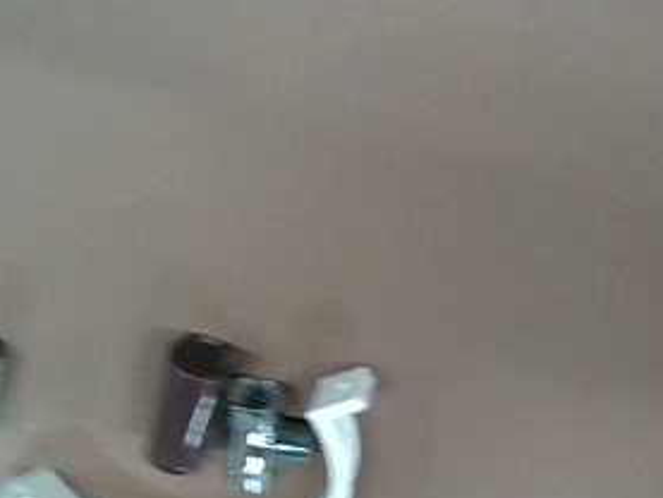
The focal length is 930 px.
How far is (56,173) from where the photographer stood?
40.0cm

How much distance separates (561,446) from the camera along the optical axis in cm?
43.8

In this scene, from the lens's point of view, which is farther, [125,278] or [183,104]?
[125,278]

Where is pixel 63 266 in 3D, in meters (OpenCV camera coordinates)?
(-0.112, 0.008, 0.422)

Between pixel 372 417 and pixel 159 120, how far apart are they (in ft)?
0.55

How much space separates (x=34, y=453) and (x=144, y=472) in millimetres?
52

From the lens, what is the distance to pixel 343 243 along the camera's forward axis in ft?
1.31

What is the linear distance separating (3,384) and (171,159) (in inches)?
5.83

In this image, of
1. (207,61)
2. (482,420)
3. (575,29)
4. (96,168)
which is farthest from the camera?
(482,420)

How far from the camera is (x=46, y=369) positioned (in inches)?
17.79

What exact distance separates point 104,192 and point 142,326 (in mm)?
66

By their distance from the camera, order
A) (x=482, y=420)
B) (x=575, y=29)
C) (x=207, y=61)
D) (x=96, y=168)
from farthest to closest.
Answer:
(x=482, y=420)
(x=96, y=168)
(x=207, y=61)
(x=575, y=29)

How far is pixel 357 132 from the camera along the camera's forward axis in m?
0.37

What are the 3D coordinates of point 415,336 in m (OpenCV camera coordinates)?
(0.038, 0.039, 0.416)

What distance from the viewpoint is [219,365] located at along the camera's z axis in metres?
0.42

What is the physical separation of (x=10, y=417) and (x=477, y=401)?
22.1 cm

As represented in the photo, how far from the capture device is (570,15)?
0.34 metres

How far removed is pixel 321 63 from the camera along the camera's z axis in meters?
0.36

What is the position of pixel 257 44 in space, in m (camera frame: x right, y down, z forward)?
(-0.026, -0.076, 0.361)

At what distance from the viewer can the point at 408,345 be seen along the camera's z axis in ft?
1.38

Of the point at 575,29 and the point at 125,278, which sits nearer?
the point at 575,29

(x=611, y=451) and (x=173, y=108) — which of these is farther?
(x=611, y=451)
